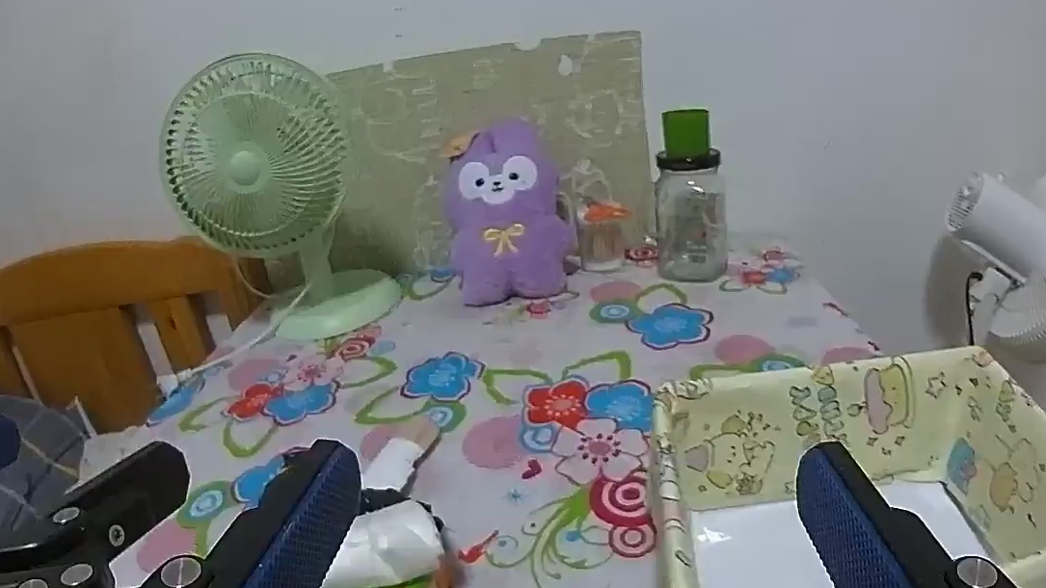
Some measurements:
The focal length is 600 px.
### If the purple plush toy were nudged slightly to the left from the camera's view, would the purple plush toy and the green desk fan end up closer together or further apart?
closer together

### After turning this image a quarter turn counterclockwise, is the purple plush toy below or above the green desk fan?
above

